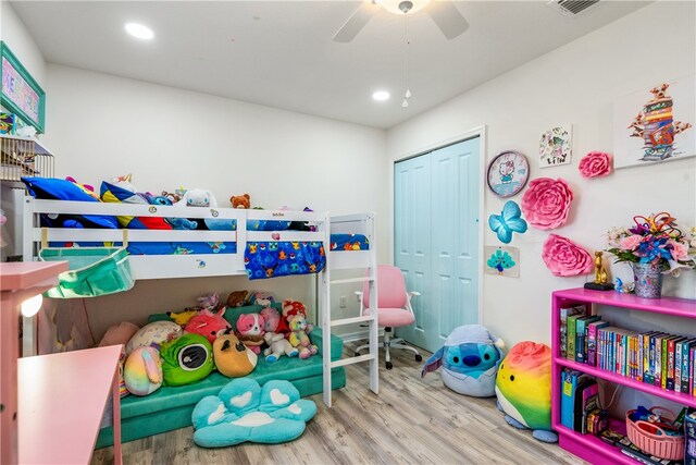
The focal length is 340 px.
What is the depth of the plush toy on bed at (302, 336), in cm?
286.1
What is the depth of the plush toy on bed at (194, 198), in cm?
245.9
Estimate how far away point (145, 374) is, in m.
2.088
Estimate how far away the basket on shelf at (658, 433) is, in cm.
164.3
